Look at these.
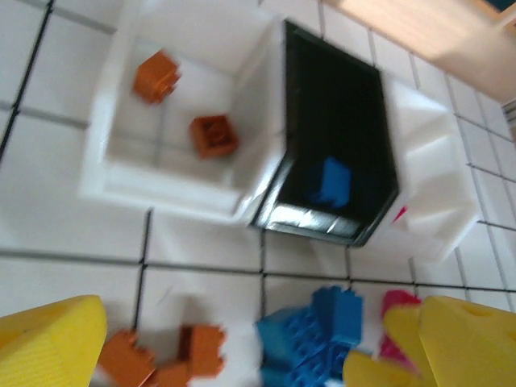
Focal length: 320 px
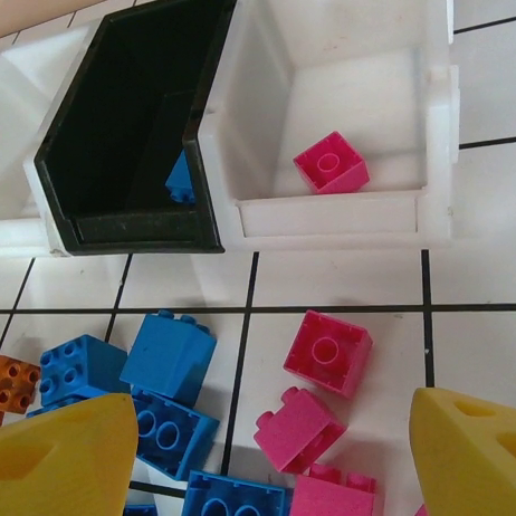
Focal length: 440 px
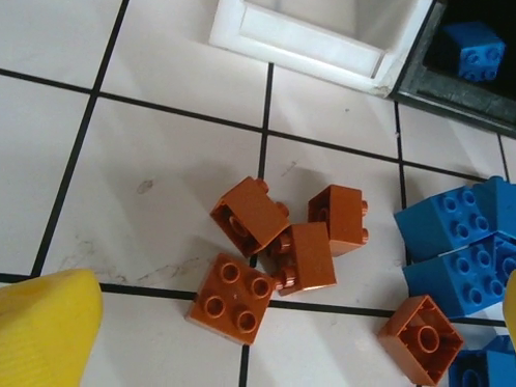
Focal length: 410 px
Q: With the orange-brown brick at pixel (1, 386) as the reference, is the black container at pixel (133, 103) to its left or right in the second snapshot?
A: right
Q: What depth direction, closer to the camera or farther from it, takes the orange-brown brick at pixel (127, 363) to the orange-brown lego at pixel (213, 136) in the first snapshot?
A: farther
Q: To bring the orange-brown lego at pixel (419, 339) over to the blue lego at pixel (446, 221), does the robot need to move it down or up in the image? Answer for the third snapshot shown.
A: up
